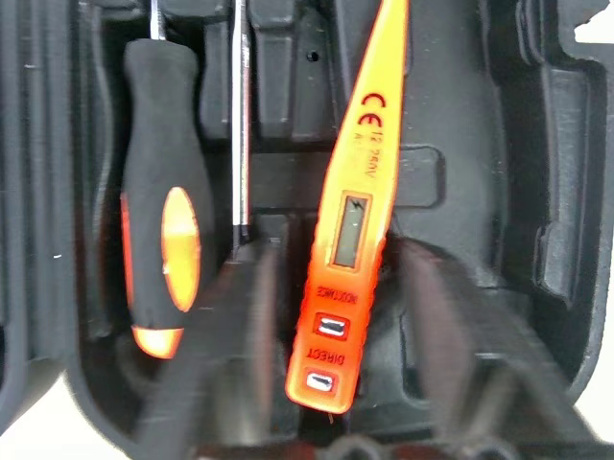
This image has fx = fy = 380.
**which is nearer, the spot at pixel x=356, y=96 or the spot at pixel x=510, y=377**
The spot at pixel x=510, y=377.

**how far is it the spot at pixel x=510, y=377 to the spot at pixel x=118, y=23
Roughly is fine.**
Roughly 118 mm.

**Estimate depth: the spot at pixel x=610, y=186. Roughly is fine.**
Roughly 100 mm.

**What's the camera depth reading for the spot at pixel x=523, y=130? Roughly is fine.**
Roughly 111 mm.

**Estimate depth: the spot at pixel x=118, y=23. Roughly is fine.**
Roughly 98 mm.

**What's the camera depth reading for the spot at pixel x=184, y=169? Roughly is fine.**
Roughly 98 mm.

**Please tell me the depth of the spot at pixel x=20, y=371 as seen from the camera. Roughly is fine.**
Roughly 93 mm.

